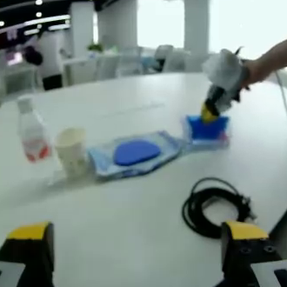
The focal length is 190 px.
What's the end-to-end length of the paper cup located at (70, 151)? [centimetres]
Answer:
About 10.0 centimetres.
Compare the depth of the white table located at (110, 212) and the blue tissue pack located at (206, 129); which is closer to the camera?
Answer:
The white table.
